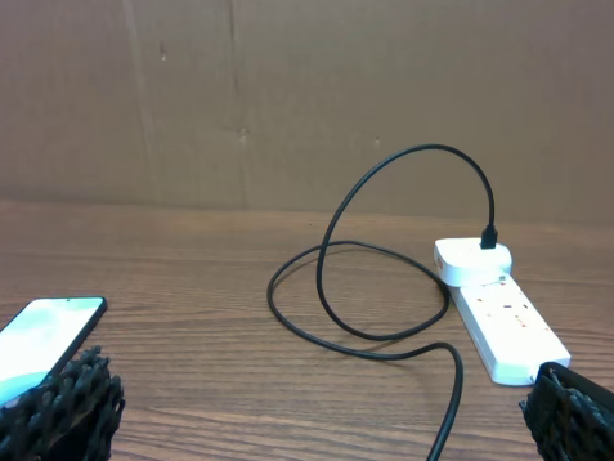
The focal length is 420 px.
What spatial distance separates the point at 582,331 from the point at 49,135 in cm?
74.1

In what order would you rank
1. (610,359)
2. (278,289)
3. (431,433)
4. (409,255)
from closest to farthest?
(431,433)
(610,359)
(278,289)
(409,255)

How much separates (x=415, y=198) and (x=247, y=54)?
30.4 cm

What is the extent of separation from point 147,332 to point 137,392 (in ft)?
0.24

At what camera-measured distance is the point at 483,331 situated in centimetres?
34.0

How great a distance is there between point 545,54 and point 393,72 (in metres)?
0.19

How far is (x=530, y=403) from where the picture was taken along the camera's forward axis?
94 mm

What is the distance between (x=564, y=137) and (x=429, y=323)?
343mm

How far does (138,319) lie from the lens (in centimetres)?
41.1

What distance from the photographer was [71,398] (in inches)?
3.06

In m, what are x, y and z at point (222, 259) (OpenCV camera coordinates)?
(-0.101, 0.035, 0.511)

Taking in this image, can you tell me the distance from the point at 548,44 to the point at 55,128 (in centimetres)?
69.2

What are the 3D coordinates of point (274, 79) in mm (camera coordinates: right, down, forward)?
(-42, -202, 560)

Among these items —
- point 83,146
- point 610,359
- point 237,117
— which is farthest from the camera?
point 83,146

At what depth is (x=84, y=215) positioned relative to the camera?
63.9 cm

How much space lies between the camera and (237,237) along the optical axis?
22.21 inches

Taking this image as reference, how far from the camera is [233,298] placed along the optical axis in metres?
0.44

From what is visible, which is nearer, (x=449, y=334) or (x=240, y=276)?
(x=449, y=334)

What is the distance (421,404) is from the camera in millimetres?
307

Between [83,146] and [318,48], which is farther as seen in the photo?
[83,146]

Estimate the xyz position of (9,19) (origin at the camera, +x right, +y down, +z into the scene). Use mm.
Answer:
(-399, -284, 581)

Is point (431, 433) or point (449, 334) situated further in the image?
point (449, 334)

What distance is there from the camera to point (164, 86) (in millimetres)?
588
